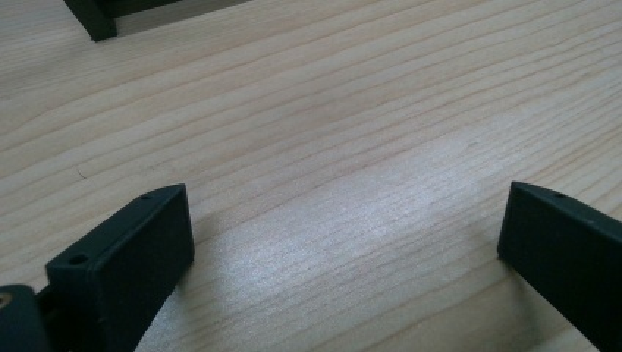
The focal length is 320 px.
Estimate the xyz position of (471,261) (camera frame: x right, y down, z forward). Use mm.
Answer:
(50, 26, 98)

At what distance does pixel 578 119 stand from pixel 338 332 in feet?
0.39

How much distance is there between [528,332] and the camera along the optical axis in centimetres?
9.0

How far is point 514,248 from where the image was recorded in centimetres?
8.1

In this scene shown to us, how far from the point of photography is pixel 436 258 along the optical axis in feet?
0.32

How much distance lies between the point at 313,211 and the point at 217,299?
0.129 feet

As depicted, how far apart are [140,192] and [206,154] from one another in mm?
25

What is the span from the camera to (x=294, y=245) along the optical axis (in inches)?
3.97

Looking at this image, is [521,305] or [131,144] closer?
[521,305]

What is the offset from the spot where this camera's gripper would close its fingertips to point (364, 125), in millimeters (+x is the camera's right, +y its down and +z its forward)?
(10, -27, 6)

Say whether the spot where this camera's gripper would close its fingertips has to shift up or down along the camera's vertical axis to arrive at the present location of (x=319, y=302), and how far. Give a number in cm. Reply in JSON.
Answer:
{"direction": "down", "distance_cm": 3.0}

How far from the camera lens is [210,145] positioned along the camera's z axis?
116mm

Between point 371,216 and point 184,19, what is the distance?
12.2 cm

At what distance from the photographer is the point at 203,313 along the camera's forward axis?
0.09 metres

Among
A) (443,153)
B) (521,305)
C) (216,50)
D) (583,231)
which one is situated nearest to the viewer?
(583,231)

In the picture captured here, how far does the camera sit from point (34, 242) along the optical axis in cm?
10.1

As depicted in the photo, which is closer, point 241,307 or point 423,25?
point 241,307

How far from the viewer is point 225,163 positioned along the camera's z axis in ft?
0.37

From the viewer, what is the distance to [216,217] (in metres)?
0.10

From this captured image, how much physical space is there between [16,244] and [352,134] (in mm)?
117

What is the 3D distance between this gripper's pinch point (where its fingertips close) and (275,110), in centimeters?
4.1

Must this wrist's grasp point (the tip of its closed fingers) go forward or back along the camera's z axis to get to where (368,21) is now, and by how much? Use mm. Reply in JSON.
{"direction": "forward", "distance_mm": 30}

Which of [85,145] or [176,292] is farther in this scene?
[85,145]

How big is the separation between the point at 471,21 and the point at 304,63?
0.08 meters

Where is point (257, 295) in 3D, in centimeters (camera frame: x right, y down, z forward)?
(-1.6, 3.5, 9.5)

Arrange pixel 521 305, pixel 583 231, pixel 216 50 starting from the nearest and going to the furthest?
pixel 583 231
pixel 521 305
pixel 216 50

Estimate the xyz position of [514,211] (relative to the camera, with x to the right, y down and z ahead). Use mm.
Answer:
(51, 9, 79)
